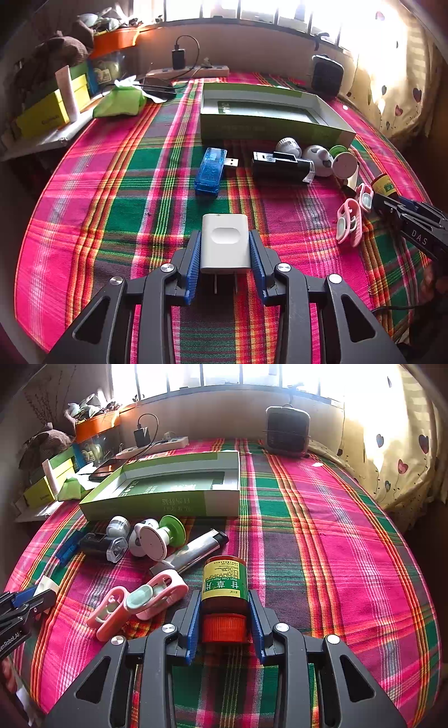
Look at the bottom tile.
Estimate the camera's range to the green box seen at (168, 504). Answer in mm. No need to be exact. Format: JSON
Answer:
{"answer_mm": 187}
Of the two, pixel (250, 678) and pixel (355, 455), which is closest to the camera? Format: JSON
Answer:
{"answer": "pixel (250, 678)"}
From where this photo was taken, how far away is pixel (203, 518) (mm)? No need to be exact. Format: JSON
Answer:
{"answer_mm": 196}
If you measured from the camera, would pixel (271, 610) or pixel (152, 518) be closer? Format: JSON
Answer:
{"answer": "pixel (271, 610)"}
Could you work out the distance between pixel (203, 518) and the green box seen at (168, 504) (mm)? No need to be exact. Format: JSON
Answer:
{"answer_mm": 44}
